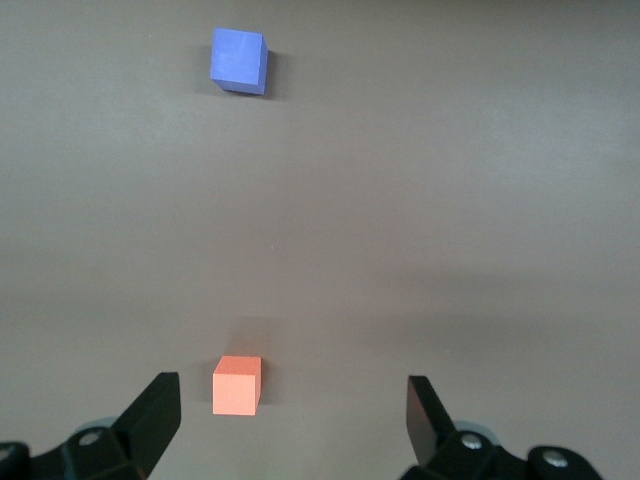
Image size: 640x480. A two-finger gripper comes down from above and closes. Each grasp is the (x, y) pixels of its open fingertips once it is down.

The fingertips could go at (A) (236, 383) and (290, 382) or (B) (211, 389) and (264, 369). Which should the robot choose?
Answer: B

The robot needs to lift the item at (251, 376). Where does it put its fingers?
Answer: [[211, 382], [265, 384]]

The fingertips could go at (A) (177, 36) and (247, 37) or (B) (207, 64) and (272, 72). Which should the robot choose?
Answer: B

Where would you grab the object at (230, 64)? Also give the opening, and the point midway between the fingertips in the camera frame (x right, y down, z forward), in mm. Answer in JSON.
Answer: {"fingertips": [[209, 60], [272, 67]], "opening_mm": 82, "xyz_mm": [-106, -231, 500]}

